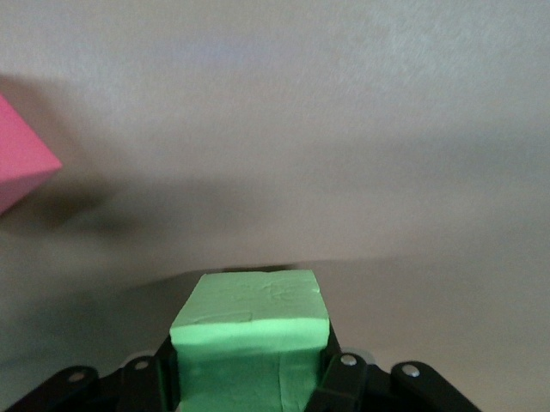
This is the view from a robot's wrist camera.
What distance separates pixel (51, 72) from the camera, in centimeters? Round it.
About 17 centimeters.
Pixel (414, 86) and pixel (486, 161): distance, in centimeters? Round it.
6 centimeters
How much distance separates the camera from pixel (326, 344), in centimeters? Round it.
It's roughly 13 centimeters from the lens.
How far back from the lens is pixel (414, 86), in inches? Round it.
Depth: 7 inches.
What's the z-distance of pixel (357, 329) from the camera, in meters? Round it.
Its depth is about 0.21 meters.
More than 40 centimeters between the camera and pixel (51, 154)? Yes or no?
No
